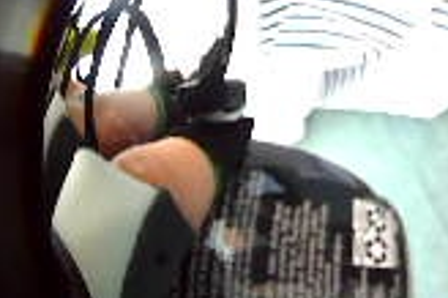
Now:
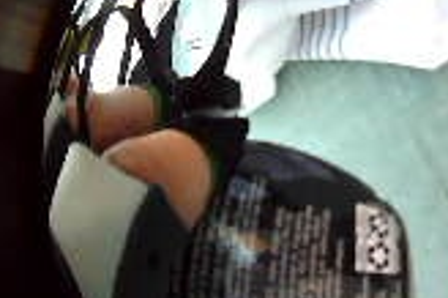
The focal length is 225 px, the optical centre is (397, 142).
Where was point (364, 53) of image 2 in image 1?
[377, 105]
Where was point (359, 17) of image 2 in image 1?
[372, 75]
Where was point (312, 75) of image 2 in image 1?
[335, 123]
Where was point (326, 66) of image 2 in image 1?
[347, 116]
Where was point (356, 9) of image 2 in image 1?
[369, 68]
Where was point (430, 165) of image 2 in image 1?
[434, 206]
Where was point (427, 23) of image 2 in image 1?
[427, 76]
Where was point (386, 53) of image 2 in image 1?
[393, 104]
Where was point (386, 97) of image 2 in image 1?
[396, 143]
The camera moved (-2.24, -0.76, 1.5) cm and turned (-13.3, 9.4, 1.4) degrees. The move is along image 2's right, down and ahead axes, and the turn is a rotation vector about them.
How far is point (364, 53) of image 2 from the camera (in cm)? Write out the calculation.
In image 1: (377, 105)
Lens distortion: too large to triangulate
Depth by eye ≈ 13.5 cm
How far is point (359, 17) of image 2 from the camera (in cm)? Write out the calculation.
In image 1: (372, 75)
Lens distortion: too large to triangulate
Depth by eye ≈ 13.7 cm
